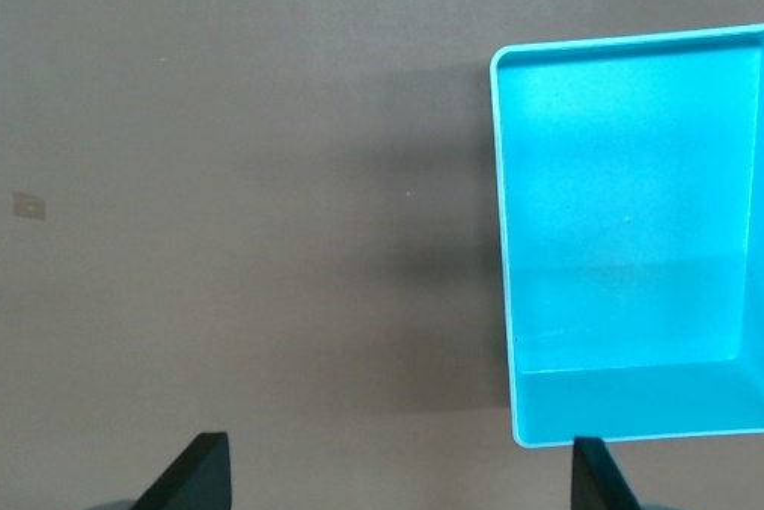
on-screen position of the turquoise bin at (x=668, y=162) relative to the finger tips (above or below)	above
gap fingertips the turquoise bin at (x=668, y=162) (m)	0.42
